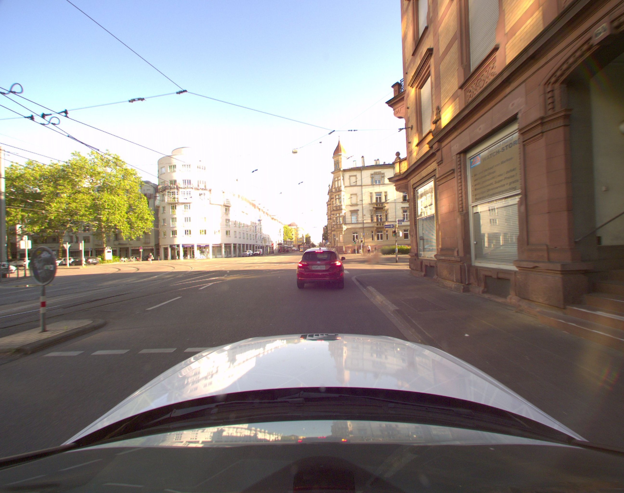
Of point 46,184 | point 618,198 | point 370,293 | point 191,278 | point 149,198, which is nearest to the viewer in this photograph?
point 618,198

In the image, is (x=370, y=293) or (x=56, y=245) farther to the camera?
(x=56, y=245)

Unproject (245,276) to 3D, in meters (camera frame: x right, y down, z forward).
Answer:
(-3.82, 1.69, 12.58)

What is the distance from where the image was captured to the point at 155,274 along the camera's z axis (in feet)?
55.4

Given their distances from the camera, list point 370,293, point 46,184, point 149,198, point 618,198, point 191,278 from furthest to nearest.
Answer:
point 149,198 → point 46,184 → point 191,278 → point 370,293 → point 618,198

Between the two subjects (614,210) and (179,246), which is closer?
(614,210)

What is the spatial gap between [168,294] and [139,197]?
53.7m

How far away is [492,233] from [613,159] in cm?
223

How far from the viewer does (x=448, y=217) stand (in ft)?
23.6

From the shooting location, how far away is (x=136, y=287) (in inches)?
405

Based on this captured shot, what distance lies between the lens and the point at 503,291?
550 centimetres

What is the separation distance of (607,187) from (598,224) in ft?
2.47

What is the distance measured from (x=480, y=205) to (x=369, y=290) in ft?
12.7

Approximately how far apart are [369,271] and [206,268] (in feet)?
48.4

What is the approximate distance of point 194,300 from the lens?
6.96 meters

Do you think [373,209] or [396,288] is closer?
[396,288]

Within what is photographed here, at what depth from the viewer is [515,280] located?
4.79m

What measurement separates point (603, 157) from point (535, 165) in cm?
101

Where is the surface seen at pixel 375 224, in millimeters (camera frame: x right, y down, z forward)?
(12056, -4045, 47578)

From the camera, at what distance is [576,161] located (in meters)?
4.03

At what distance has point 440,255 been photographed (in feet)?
24.9

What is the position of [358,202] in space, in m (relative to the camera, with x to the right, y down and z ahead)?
(8.94, -8.86, 49.14)

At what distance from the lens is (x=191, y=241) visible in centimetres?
5130
